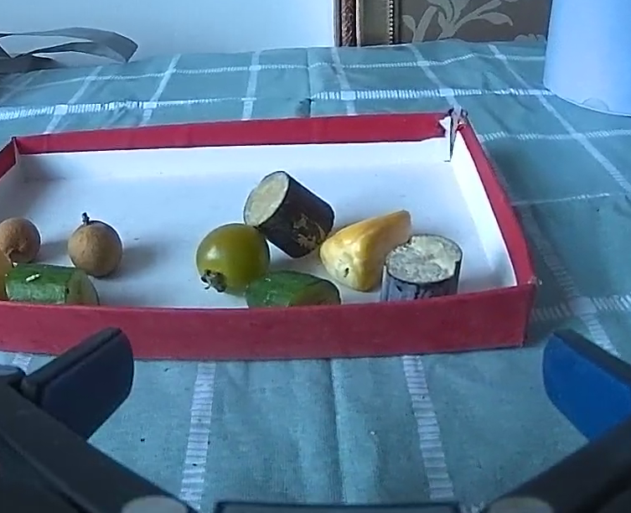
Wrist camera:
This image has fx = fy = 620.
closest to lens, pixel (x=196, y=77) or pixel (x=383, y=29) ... Pixel (x=196, y=77).
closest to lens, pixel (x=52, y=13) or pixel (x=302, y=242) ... Pixel (x=302, y=242).
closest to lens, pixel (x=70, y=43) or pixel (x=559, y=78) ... Pixel (x=559, y=78).
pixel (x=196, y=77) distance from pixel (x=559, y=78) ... 35.8cm.
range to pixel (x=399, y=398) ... 24.9cm.
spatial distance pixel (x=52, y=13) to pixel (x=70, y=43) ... 14.8cm.
